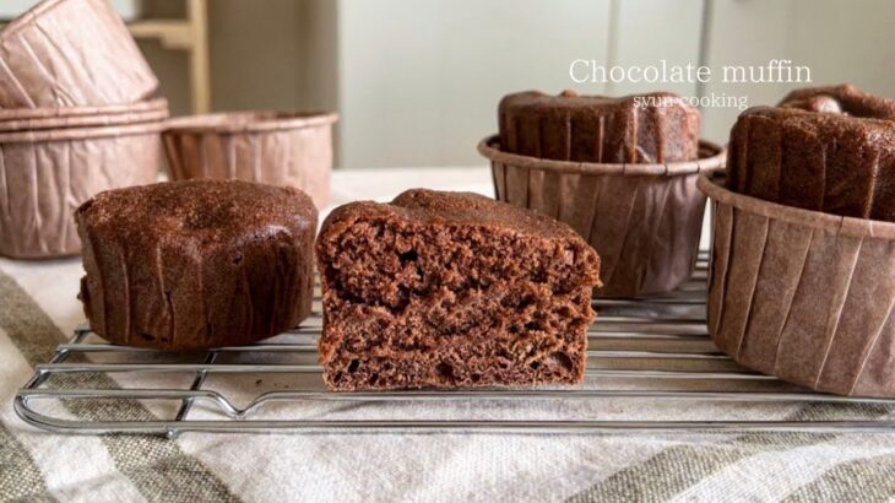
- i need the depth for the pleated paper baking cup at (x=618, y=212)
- Close to 34.4 centimetres.
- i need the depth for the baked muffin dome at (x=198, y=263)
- Close to 29.4 centimetres.
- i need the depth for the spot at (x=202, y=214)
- Close to 30.5 centimetres.
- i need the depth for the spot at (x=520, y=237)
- Close to 28.3 centimetres.
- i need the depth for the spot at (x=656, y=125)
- Close to 34.0 centimetres.
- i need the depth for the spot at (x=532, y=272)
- Close to 28.7 centimetres.
